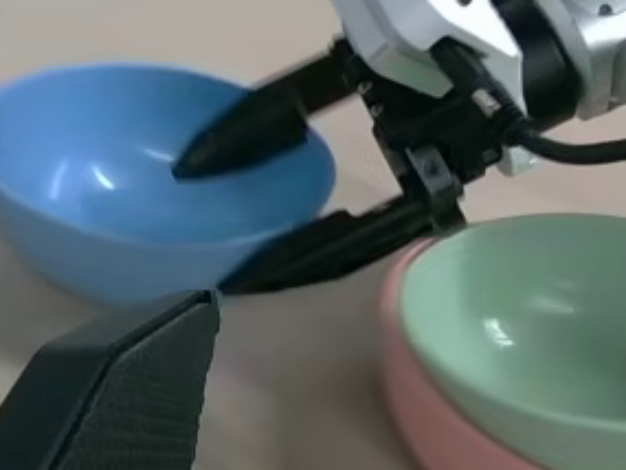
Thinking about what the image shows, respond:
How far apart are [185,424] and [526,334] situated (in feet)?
0.831

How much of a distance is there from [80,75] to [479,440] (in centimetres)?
23.6

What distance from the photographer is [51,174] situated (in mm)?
363

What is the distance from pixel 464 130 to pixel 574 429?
0.340 ft

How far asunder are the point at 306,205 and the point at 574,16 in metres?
0.126

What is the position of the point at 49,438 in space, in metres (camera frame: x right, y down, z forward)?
(-0.020, 0.015, 0.068)

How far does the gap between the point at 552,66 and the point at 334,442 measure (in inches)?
5.75

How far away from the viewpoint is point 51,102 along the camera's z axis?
1.213 ft

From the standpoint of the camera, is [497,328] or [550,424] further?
[497,328]

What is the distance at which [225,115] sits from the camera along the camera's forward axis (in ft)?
1.197

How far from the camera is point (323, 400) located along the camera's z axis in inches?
12.14

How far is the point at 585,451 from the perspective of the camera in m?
0.223

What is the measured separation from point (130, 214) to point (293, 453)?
0.135 m

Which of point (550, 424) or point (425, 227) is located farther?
point (425, 227)

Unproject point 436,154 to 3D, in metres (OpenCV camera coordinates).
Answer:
(0.041, -0.026, 0.282)

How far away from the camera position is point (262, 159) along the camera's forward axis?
1.197 feet

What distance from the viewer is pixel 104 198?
37.3 centimetres

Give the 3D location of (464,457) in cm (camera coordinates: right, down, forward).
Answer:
(4.4, 6.4, 24.5)

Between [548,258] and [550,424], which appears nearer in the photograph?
[550,424]

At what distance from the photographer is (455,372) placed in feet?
0.767

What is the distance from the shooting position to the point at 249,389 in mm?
307
